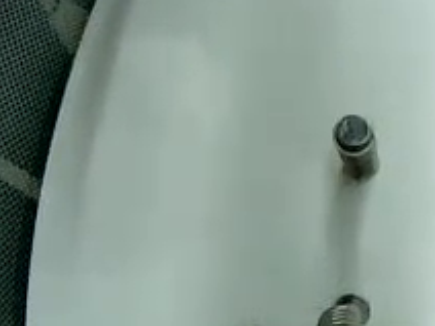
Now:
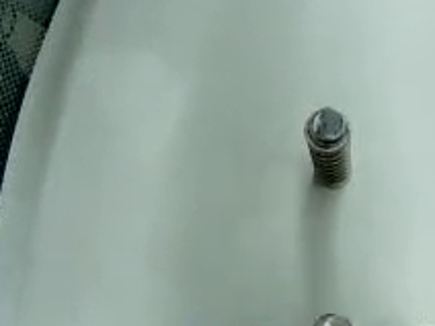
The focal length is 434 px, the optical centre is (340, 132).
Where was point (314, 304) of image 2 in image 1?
[342, 290]
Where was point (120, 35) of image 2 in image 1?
[161, 25]
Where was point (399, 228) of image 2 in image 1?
[419, 222]
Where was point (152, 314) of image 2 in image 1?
[188, 291]
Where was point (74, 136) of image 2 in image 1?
[118, 122]
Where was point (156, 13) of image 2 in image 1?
[197, 4]
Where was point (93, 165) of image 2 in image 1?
[136, 150]
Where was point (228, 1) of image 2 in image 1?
out of view
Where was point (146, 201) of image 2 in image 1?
[186, 186]
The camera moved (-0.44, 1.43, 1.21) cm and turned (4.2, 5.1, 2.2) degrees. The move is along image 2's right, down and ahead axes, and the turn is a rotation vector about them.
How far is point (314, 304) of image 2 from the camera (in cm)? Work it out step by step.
Same point in image 1: (342, 290)
Lens distortion: too large to triangulate
Depth by eye ≈ 18.2 cm
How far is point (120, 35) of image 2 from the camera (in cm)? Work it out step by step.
Same point in image 1: (161, 25)
Lens distortion: too large to triangulate
Depth by eye ≈ 23.7 cm
